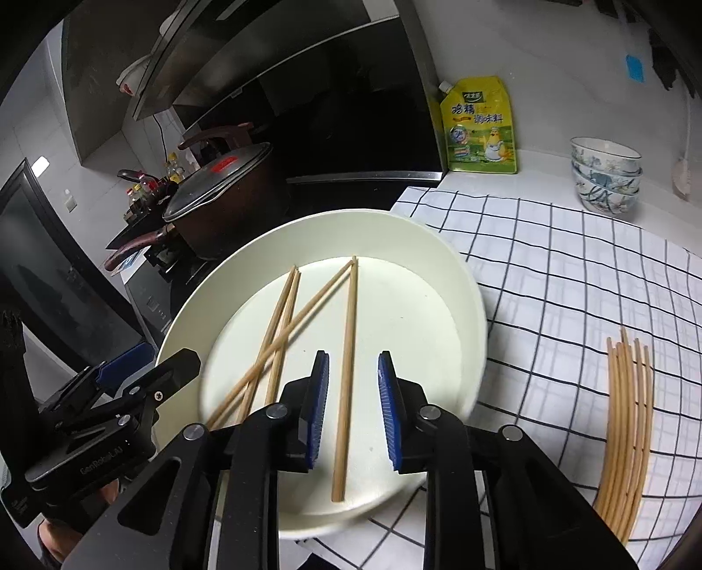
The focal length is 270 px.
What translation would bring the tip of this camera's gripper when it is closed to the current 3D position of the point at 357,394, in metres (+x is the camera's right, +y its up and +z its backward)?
(0.003, -0.036, -0.067)

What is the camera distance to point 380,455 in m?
0.161

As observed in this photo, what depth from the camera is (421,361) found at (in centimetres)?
19.8

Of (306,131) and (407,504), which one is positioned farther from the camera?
(306,131)

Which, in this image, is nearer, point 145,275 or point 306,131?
point 306,131

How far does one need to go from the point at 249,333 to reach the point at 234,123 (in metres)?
0.619

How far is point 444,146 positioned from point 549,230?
247mm

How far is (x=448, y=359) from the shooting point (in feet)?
0.625

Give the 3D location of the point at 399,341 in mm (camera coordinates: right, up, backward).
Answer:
(38, -35, -215)

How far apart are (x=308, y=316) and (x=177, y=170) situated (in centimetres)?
105.2

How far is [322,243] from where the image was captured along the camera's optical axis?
0.299 m

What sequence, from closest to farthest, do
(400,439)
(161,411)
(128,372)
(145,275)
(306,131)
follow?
(400,439) < (128,372) < (161,411) < (306,131) < (145,275)

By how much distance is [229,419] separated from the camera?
21.3 centimetres

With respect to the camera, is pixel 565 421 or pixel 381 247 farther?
pixel 381 247

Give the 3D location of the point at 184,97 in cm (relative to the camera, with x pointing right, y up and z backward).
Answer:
(-53.9, 64.9, -55.2)

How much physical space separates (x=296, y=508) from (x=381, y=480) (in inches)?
2.61

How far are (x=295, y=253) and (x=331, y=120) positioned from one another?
32.4 cm

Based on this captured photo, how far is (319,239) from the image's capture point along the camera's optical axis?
296mm

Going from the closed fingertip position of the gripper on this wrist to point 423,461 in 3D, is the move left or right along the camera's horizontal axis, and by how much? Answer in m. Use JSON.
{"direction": "right", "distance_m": 0.019}

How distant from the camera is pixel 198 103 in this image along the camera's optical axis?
55.4cm

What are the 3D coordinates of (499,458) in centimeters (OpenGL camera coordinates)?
(4.3, -4.7, -6.0)

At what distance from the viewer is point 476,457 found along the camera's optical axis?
0.211ft

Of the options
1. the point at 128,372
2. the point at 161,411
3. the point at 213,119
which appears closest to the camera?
the point at 128,372

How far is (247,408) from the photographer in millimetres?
211

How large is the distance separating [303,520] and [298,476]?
0.041m

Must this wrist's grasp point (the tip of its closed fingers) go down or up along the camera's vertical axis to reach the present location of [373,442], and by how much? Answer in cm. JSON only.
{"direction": "down", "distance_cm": 6.3}

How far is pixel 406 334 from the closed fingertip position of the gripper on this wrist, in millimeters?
98
